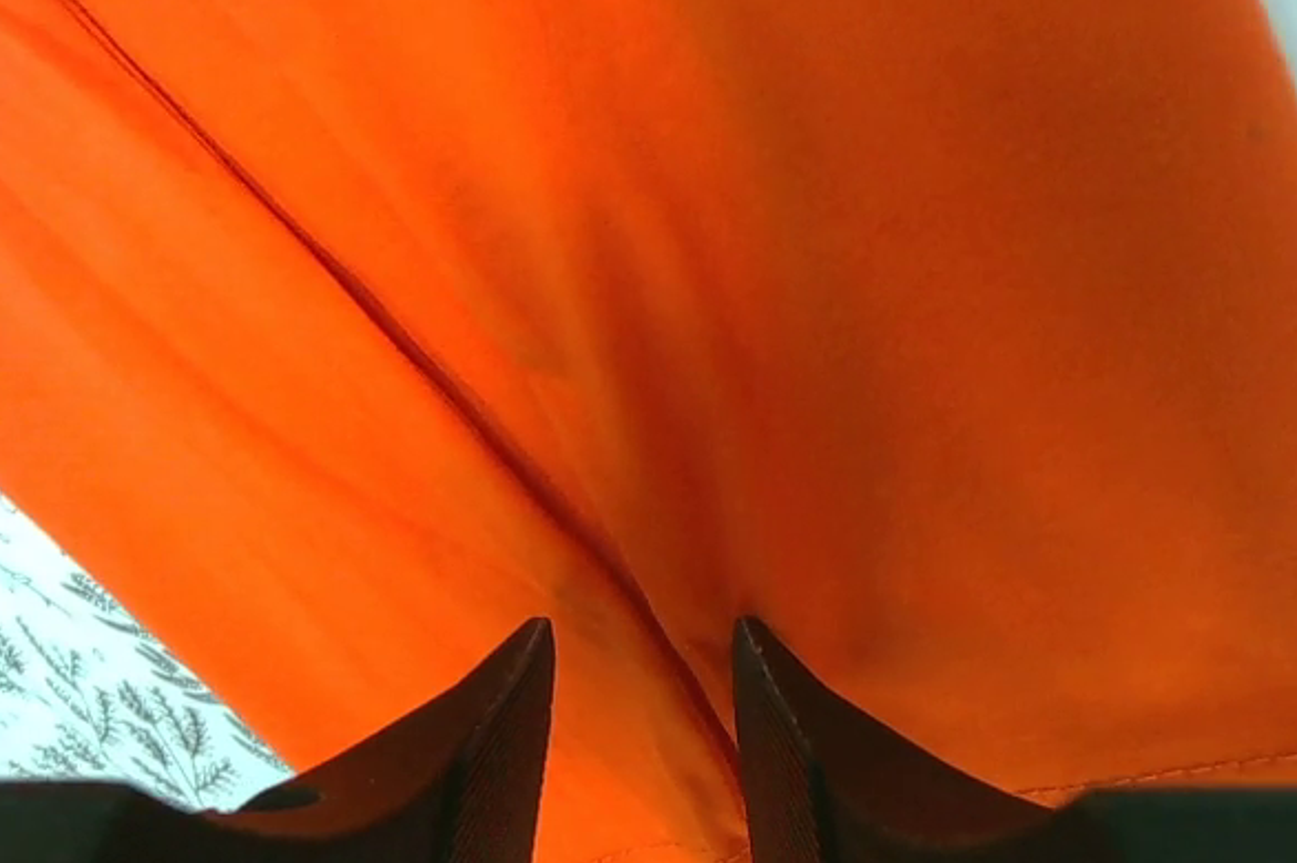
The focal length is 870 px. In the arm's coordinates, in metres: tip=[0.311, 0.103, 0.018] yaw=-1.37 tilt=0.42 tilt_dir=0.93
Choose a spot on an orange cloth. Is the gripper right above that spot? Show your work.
Orange cloth: at (395, 319)
Where the gripper would land: (644, 628)
Offset right in the image ≈ -0.041 m
Offset up in the image ≈ 0.050 m
Image right, in the arm's axes = (cos(yaw), sin(yaw)) = (cos(-1.37), sin(-1.37)) = (0.199, -0.980)
Image up, in the arm's axes = (-sin(yaw), cos(yaw)) = (0.980, 0.199)
Move = offset right · image right + offset up · image up = -0.041 · (0.199, -0.980) + 0.050 · (0.980, 0.199) = (0.041, 0.050) m
Goal = tip + move = (0.311, 0.103) + (0.041, 0.050) = (0.352, 0.153) m
Distance to move = √(0.041² + 0.050²) = 0.065 m
Lined up (within 0.02 m)? 0.065 ≥ 0.02, so no
